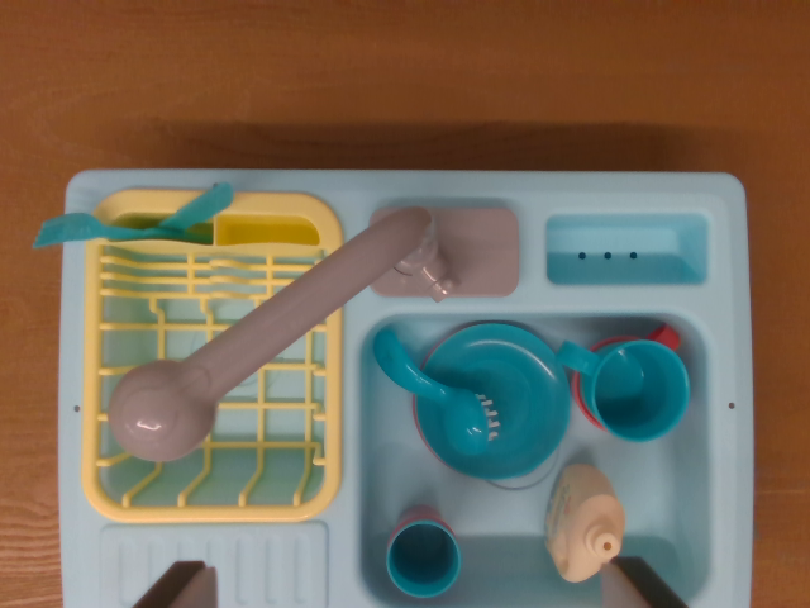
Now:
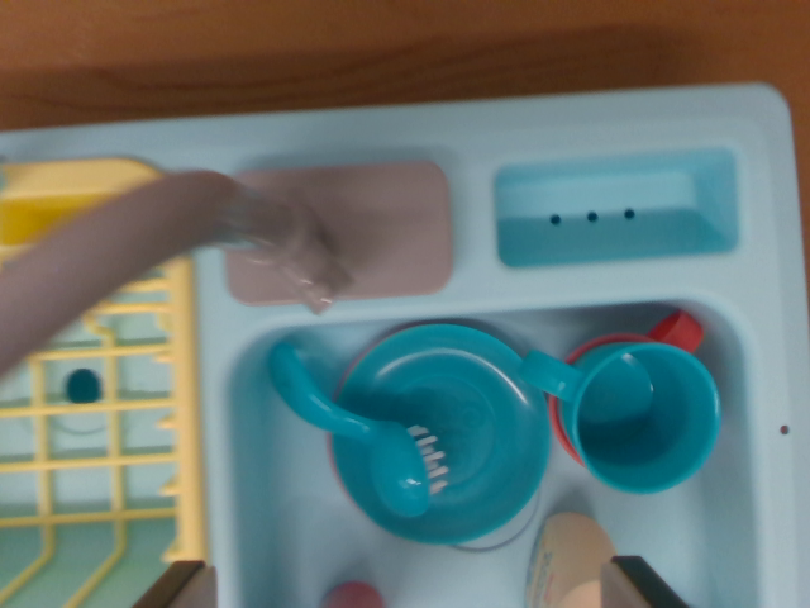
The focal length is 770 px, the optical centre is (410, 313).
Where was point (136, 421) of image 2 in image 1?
[275, 378]
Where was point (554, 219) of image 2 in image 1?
[582, 255]
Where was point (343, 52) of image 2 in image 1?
[431, 127]
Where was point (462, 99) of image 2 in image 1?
[515, 166]
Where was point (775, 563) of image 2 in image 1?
[722, 495]
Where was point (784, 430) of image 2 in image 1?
[731, 405]
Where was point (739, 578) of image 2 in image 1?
[698, 509]
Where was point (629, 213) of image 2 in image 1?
[633, 254]
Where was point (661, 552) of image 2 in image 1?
[643, 498]
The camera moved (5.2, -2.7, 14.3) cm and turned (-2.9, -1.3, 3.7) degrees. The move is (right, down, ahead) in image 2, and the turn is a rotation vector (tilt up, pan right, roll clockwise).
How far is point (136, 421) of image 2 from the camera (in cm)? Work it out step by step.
Match in image 1: (275, 378)
Lens distortion: small
Without the rotation = (275, 378) rotated by (2.9, 1.3, -3.7) degrees = (297, 347)
Parallax in x = 297 − 136 = 161 px
Pixels from centre = 297 − 410 = -113 px
Depth = (focal length × move right − pixels from centre × move ahead) / parallax = (770 × 5.2 − (-113) × 14.3) / 161 = (4004 − (-1615.9)) / 161 = 5619.9 / 161 = 34.9 cm
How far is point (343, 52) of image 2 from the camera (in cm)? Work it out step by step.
Match in image 1: (431, 127)
Lens distortion: small
Without the rotation = (431, 127) rotated by (2.9, 1.3, -3.7) degrees = (435, 84)
Parallax in x = 435 − 343 = 92 px
Pixels from centre = 435 − 410 = 25 px
Depth = (focal length × move right − pixels from centre × move ahead) / parallax = (770 × 5.2 − 25 × 14.3) / 92 = (4004 − 357.5) / 92 = 3646.5 / 92 = 39.6 cm
